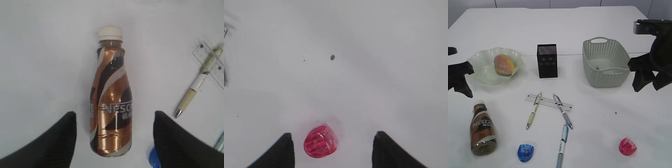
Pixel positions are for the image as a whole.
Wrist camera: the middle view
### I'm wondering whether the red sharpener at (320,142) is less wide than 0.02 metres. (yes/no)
no

